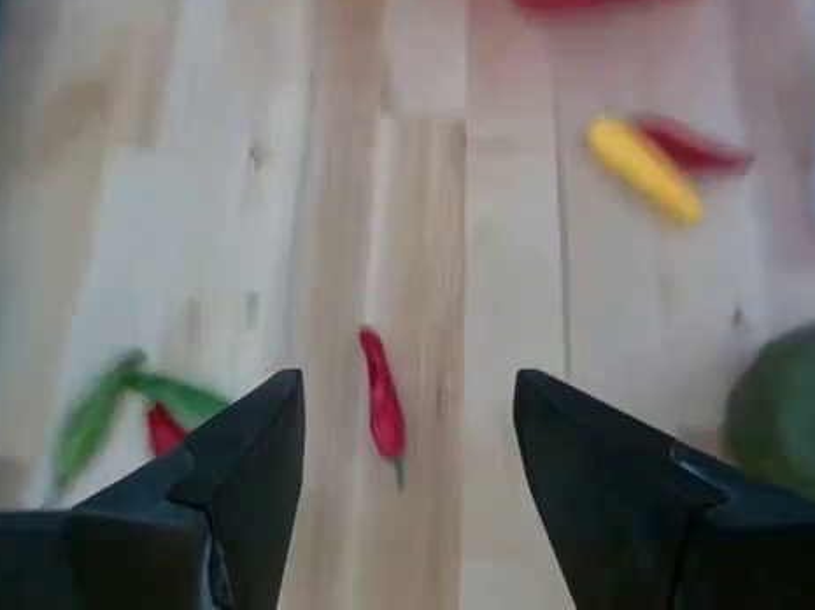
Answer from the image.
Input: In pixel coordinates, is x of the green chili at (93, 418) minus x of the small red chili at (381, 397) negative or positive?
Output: negative
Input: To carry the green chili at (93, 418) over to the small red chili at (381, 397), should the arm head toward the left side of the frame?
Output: no
